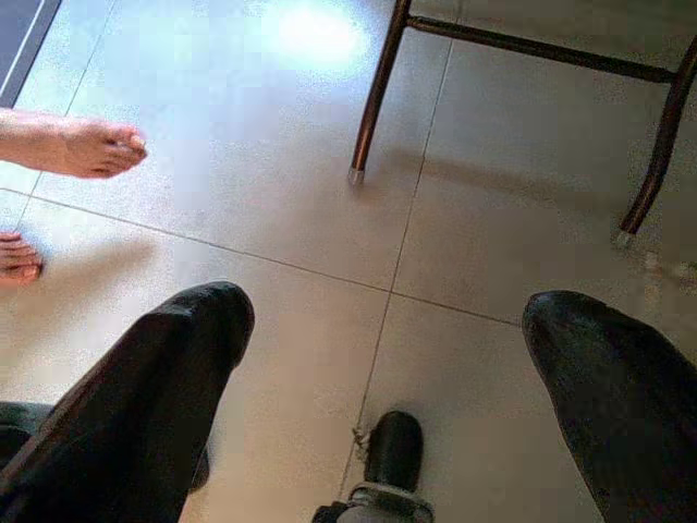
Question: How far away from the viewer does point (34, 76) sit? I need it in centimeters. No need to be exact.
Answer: 74cm

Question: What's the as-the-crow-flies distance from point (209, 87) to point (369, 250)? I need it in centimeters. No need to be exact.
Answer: 37cm

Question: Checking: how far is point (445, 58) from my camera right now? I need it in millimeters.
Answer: 714mm

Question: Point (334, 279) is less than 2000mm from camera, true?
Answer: Yes

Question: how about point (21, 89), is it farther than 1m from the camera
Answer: No

